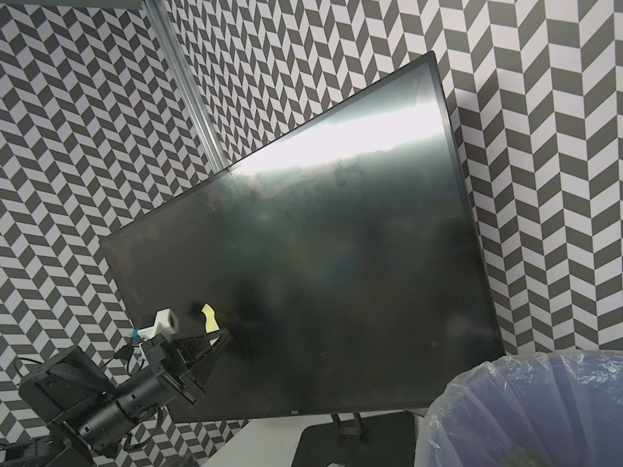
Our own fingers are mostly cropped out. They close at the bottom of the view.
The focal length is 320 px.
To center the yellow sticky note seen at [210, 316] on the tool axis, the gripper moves 0.18 m left and 0.18 m down.
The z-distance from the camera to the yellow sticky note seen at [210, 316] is 0.49 m.
